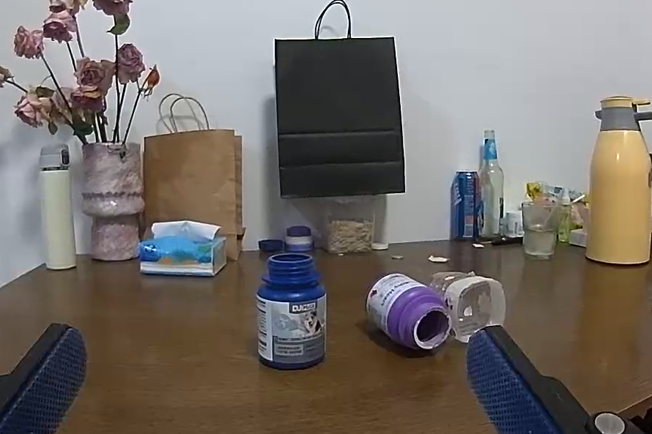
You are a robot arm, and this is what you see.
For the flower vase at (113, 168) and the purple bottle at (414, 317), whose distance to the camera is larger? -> the flower vase
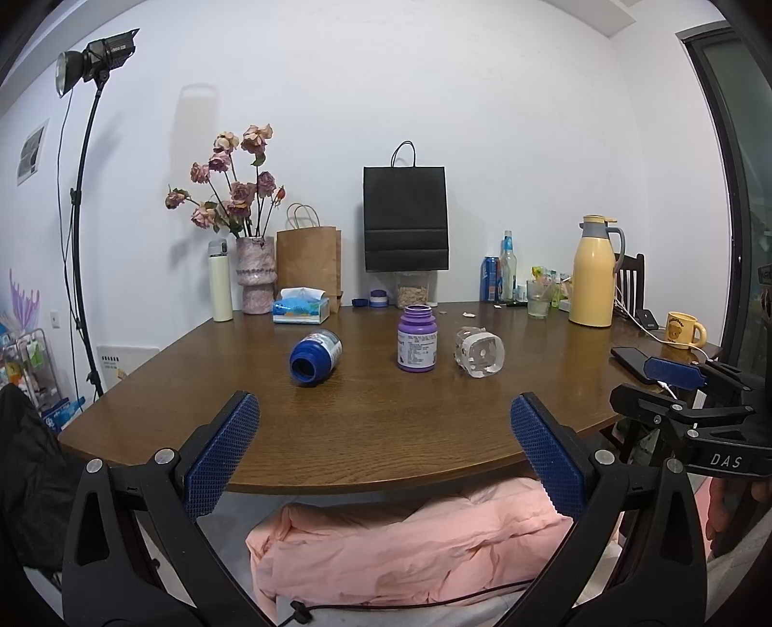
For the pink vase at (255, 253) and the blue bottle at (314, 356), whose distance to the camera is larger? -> the pink vase
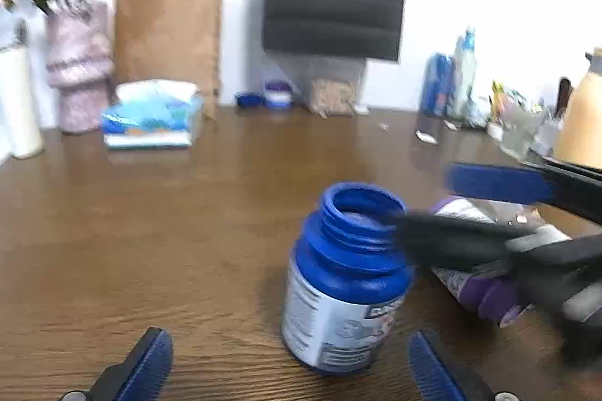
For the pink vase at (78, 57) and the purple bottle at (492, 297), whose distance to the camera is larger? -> the pink vase
